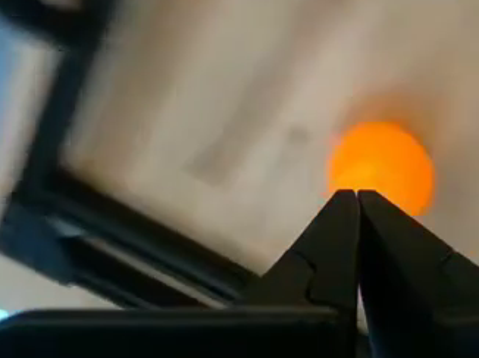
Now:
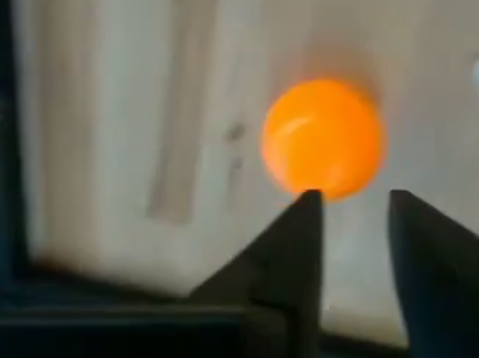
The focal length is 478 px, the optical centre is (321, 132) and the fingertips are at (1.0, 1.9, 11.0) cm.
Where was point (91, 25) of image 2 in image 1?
[209, 6]
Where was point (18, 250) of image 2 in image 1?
[56, 162]
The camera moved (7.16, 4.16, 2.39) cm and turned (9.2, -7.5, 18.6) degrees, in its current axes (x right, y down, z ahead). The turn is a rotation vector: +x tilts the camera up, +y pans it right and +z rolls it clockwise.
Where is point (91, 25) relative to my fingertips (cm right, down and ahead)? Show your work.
Match in image 1: (209, 6)
Lens distortion: small
Corrected for the turn = (209, 6) rotated by (-9.2, 7.5, -18.6) degrees = (254, 116)
Parallax in x = 254 − 91 = 163 px
Pixels from centre = 254 − 321 = -67 px
Depth = (focal length × move right − pixels from centre × move ahead) ÷ parallax = (478 × 7.16 − (-67) × 2.39) ÷ 163 = (3422.48 − (-160.13)) ÷ 163 = 3582.61 ÷ 163 = 22.0 cm
Right of the camera = (x − centre x) × depth ÷ focal length = (91 − 321) × 22.0 ÷ 478 = -10.6 cm
Down from the camera = (y − centre y) × depth ÷ focal length = (25 − 132) × 22.0 ÷ 478 = -4.9 cm
Offset = (right, down, depth) − fingertips = (-10.6, -4.9, 22.0) − (1.0, 1.9, 11.0) = (-11.6, -6.8, 11.0) cm
Between the fingers? no
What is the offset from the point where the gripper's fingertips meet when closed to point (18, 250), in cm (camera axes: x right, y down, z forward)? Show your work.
Match in image 1: (56, 162)
Lens distortion: small
Corrected for the turn = (56, 162) rotated by (-9.2, 7.5, -18.6) degrees = (158, 307)
Parallax in x = 158 − 18 = 140 px
Pixels from centre = 158 − 321 = -163 px
Depth = (focal length × move right − pixels from centre × move ahead) ÷ parallax = (478 × 7.16 − (-163) × 2.39) ÷ 140 = (3422.48 − (-389.57)) ÷ 140 = 3812.05 ÷ 140 = 27.2 cm
Right of the camera ≈ -17.5 cm
Down from the camera ≈ 6.8 cm
Offset = (right, down, depth) − fingertips = (-17.5, 6.8, 27.2) − (1.0, 1.9, 11.0) = (-18.5, 4.9, 16.2) cm
Between the fingers? no
